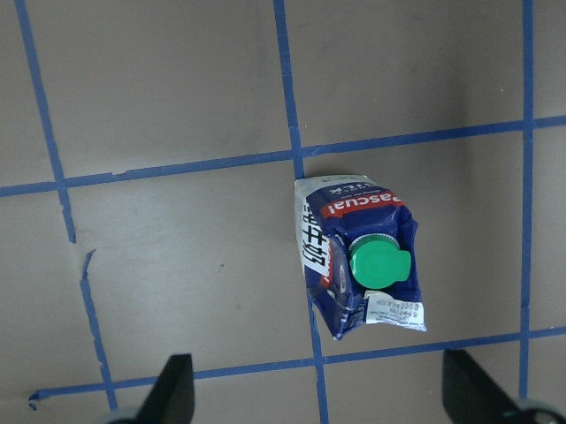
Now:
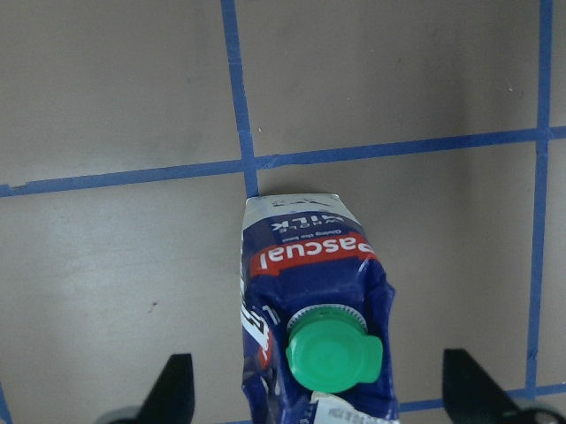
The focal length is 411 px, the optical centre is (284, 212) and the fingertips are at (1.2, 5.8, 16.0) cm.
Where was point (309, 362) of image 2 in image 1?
[365, 268]
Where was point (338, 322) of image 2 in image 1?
[382, 242]
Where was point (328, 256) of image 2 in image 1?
[373, 205]
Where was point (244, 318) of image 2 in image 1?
[307, 260]
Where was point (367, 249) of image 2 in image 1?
[398, 200]
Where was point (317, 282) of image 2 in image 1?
[367, 220]
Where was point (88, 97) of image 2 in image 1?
[174, 104]
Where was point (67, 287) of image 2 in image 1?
[155, 253]
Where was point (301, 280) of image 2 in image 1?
[357, 219]
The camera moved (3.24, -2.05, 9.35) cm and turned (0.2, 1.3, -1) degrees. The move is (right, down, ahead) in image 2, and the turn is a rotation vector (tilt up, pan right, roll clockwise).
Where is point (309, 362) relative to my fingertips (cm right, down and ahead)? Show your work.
Same point in image 1: (365, 268)
Lens distortion: small
Without the rotation = (365, 268) rotated by (-0.2, -1.3, 1) degrees = (354, 271)
Parallax in y = 271 - 362 = -91 px
Pixels from centre = 271 - 212 = 59 px
Depth = (focal length * move down - pixels from centre * move ahead) / parallax = (411 * (-2.05) - 59 * 9.35) / (-91) = (-842.55 - 551.65) / (-91) = -1394.2 / (-91) = 15.3 cm
Right of the camera = (x - centre x) * depth / focal length = (309 - 284) * 15.3 / 411 = 0.9 cm
Down from the camera = (y - centre y) * depth / focal length = (362 - 212) * 15.3 / 411 = 5.6 cm
From the fingertips = (right, down, depth) - fingertips = (0.9, 5.6, 15.3) - (1.2, 5.8, 16.0) = (-0.3, -0.2, -0.7) cm
Would the fingertips close on that exact spot? yes
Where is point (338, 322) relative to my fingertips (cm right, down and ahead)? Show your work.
Same point in image 1: (382, 242)
Lens distortion: small
Without the rotation = (382, 242) rotated by (-0.2, -1.3, 1) degrees = (372, 245)
Parallax in y = 245 - 322 = -77 px
Pixels from centre = 245 - 212 = 33 px
Depth = (focal length * move down - pixels from centre * move ahead) / parallax = (411 * (-2.05) - 33 * 9.35) / (-77) = (-842.55 - 308.55) / (-77) = -1151.1 / (-77) = 14.9 cm
Right of the camera = (x - centre x) * depth / focal length = (338 - 284) * 14.9 / 411 = 2.0 cm
Down from the camera = (y - centre y) * depth / focal length = (322 - 212) * 14.9 / 411 = 4.0 cm
From the fingertips = (right, down, depth) - fingertips = (2.0, 4.0, 14.9) - (1.2, 5.8, 16.0) = (0.8, -1.8, -1.1) cm
Would the fingertips close on that exact spot? no
